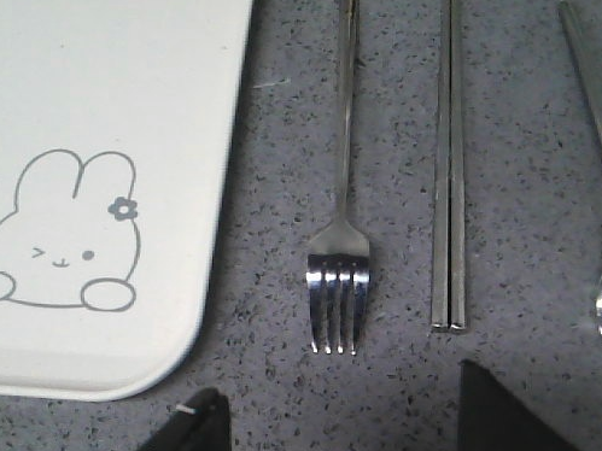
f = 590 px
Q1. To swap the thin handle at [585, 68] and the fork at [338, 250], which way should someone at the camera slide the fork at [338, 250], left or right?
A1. right

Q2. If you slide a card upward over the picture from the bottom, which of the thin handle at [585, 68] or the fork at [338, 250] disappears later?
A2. the thin handle

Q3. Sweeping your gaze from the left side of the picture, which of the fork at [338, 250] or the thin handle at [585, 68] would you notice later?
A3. the thin handle

